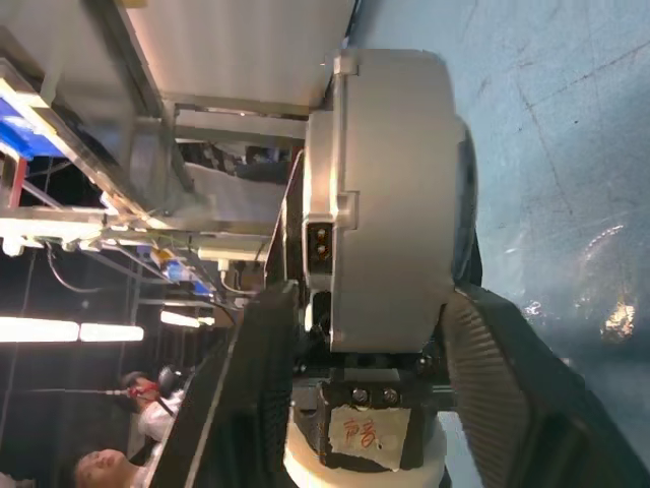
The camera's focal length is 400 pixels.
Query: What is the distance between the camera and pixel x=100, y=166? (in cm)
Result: 64.1
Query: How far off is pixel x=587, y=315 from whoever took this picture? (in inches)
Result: 6.3
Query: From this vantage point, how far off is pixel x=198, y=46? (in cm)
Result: 77.8
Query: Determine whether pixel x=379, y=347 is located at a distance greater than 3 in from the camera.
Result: Yes
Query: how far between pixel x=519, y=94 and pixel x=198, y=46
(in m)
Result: 0.727
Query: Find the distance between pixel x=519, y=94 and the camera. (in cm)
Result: 21.3
